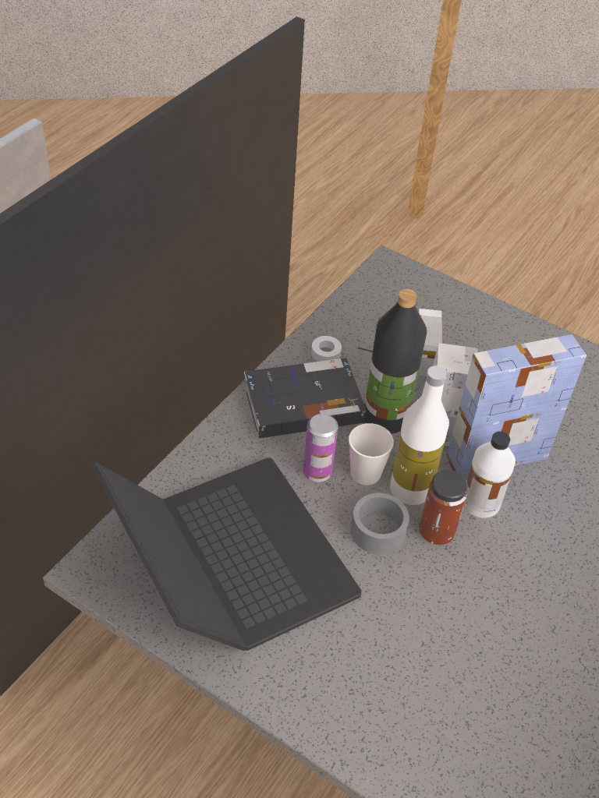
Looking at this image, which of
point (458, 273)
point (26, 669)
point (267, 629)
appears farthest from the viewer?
point (458, 273)

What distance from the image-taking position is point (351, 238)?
3.41m

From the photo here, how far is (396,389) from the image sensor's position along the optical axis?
5.906 feet

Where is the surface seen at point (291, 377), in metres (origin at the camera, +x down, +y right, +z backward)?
(-0.041, -0.016, -1.928)

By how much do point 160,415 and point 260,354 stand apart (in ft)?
1.37

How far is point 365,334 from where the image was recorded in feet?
6.79

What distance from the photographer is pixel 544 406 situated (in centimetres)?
174.3

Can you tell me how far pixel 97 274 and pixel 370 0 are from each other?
7.830 ft

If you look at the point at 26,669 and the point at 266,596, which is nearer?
the point at 266,596

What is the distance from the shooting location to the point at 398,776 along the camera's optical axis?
1456 millimetres

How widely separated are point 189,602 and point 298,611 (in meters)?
0.21

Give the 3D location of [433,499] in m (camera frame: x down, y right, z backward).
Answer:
(0.164, 0.219, -1.648)

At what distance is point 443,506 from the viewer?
5.389 feet

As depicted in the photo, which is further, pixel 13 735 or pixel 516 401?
pixel 13 735

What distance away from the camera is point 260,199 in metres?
2.22

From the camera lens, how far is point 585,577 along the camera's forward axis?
1.70 meters

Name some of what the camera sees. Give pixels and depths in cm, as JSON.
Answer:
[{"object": "bottle", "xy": [489, 476], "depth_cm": 169.0}]

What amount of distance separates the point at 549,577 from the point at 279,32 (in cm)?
116.2
